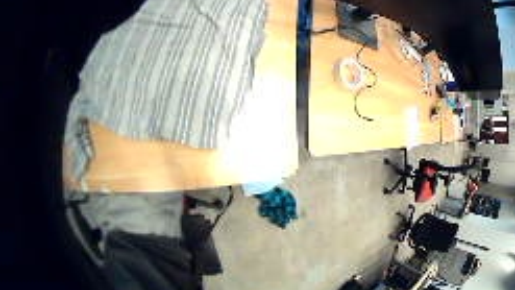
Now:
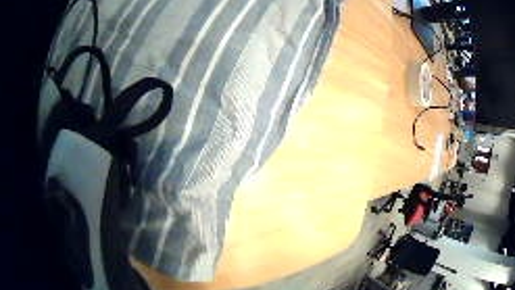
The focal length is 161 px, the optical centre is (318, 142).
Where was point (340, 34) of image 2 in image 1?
[259, 78]
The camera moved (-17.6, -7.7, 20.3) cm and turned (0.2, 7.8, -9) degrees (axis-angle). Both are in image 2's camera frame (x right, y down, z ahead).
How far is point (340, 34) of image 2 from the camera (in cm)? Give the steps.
In image 1: (259, 78)
Lens distortion: too large to triangulate
Depth by eye ~ 12.4 cm
